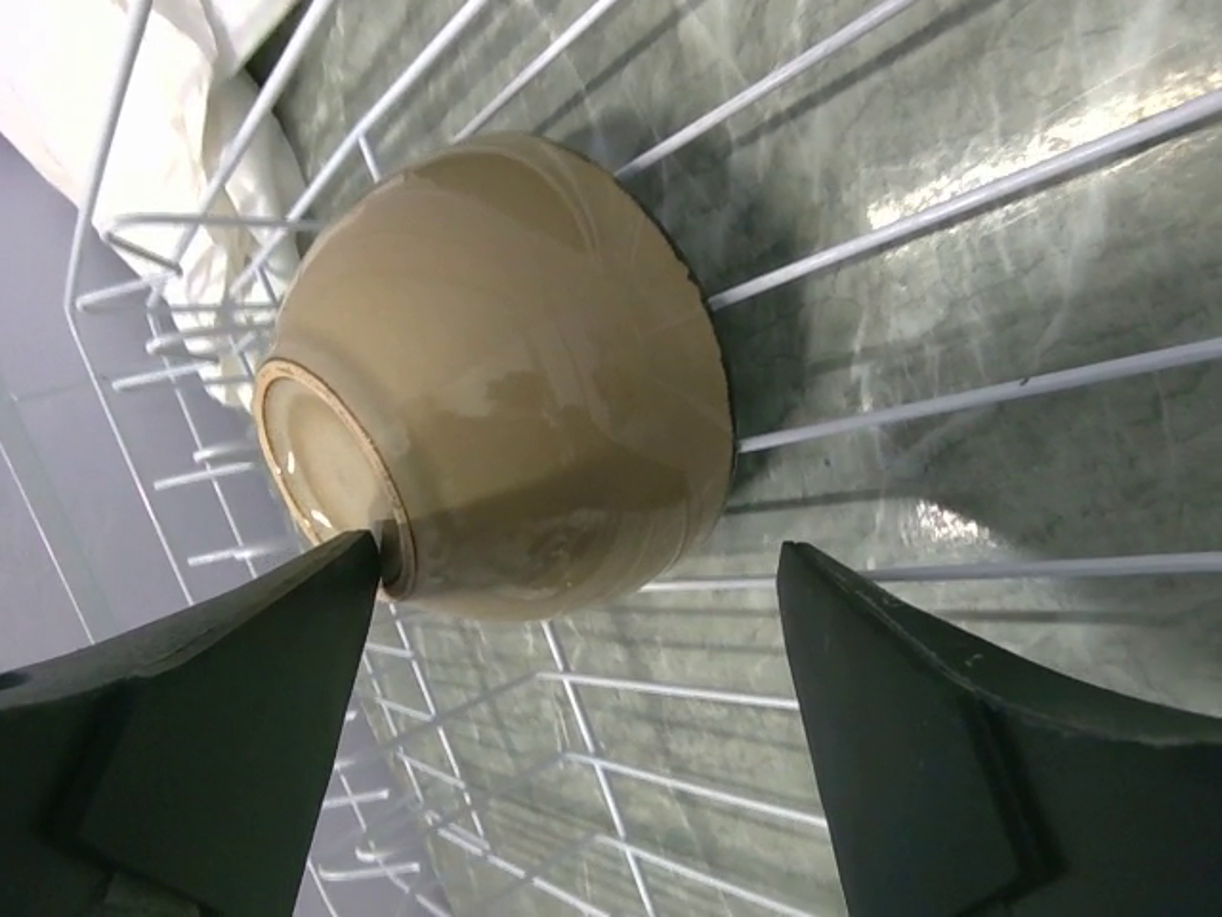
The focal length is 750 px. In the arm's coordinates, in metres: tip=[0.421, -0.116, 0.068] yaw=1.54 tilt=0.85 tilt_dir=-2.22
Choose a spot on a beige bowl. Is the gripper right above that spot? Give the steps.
Beige bowl: at (489, 386)
Where the gripper would land: (578, 552)
Error right in the picture ≈ -0.007 m
Error up in the picture ≈ 0.037 m
Picture right, in the arm's axes = (cos(yaw), sin(yaw)) = (cos(1.54), sin(1.54)) = (0.031, 1.000)
Picture up, in the arm's axes = (-sin(yaw), cos(yaw)) = (-1.000, 0.031)
Move = error right · picture right + error up · picture up = -0.007 · (0.031, 1.000) + 0.037 · (-1.000, 0.031) = (-0.037, -0.006) m
Target = tip + move = (0.421, -0.116) + (-0.037, -0.006) = (0.384, -0.122) m
Distance to move = √((-0.037)² + (-0.006)²) = 0.037 m
Lined up (within 0.02 m)? 0.037 ≥ 0.02, so no
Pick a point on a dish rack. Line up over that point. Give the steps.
Dish rack: at (447, 807)
Where the gripper would land: (578, 552)
Error right in the picture ≈ -0.179 m
Error up in the picture ≈ -0.276 m
Picture right, in the arm's axes = (cos(yaw), sin(yaw)) = (cos(1.54), sin(1.54)) = (0.031, 1.000)
Picture up, in the arm's axes = (-sin(yaw), cos(yaw)) = (-1.000, 0.031)
Move = error right · picture right + error up · picture up = -0.179 · (0.031, 1.000) + (-0.276) · (-1.000, 0.031) = (0.270, -0.188) m
Target = tip + move = (0.421, -0.116) + (0.270, -0.188) = (0.691, -0.304) m
Distance to move = √(0.270² + (-0.188)²) = 0.329 m
Lined up before moving (within 0.02 m)? 0.329 ≥ 0.02, so no
